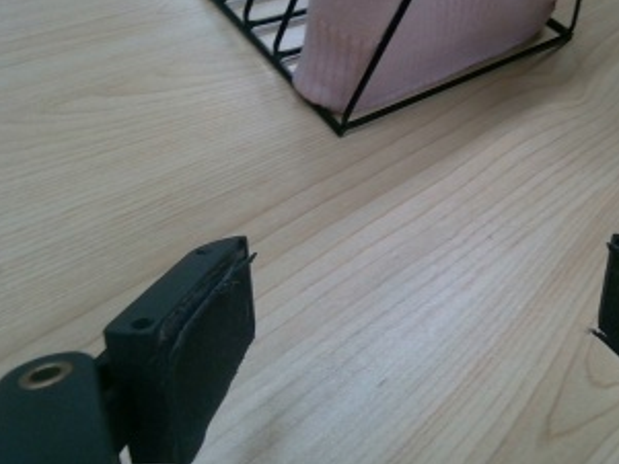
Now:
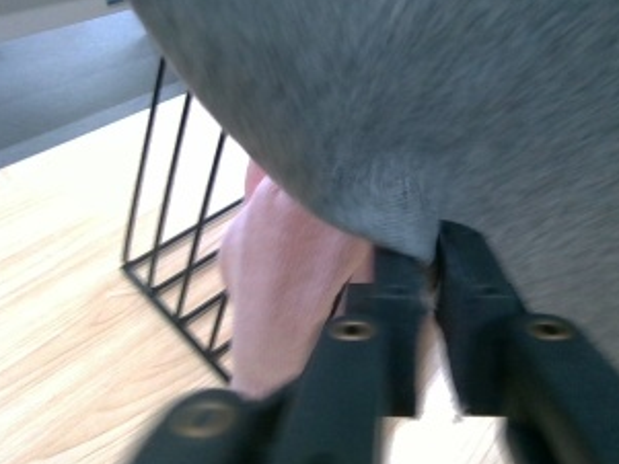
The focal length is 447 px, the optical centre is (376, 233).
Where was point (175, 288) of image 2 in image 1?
[244, 3]
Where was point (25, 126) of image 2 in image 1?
out of view
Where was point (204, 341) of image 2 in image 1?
[269, 47]
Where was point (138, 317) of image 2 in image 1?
[204, 17]
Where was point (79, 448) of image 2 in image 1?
[137, 97]
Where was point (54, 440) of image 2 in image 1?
[113, 86]
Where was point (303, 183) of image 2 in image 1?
out of view
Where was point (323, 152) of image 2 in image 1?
out of view
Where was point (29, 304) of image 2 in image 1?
out of view
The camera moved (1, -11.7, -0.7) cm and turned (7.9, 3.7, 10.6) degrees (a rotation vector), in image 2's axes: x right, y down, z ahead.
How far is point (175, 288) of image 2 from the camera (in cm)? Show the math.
In image 1: (244, 3)
Lens distortion: small
Without the rotation = (244, 3) rotated by (-7.9, -3.7, -10.6) degrees = (187, 101)
Shift in y = 101 - 288 = -187 px
Pixels from centre = 101 - 233 = -132 px
Depth = (focal length * move down - pixels from centre * move ahead) / shift = (447 * (-11.7) - (-132) * (-0.7)) / (-187) = (-5229.9 - 92.4) / (-187) = -5322.3 / (-187) = 28.5 cm
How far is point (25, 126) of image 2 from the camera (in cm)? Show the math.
In image 1: out of view, so can't triangulate
Depth by eye: about 132.3 cm
